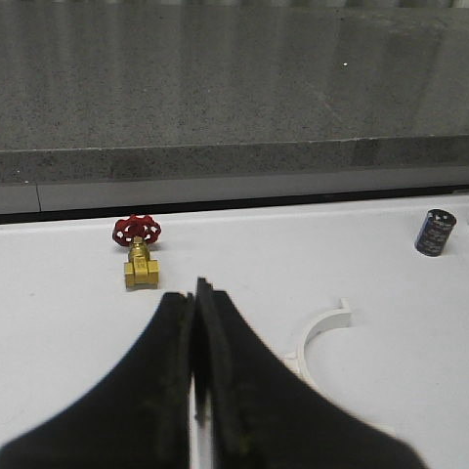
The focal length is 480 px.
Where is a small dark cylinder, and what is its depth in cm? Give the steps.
Position in the image: (439, 224)
Edges: (424, 254), (445, 211)
Span in pixels = √((445 - 424)² + (254 - 211)²) = 48 px
Physical span ≈ 5.2 cm
Distance from the camera = focal length · physical span / span in pixels = 480 · 5.2 / 48 = 52.0 cm
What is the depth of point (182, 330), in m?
0.099
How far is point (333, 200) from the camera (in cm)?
62.1
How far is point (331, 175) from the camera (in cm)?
59.5
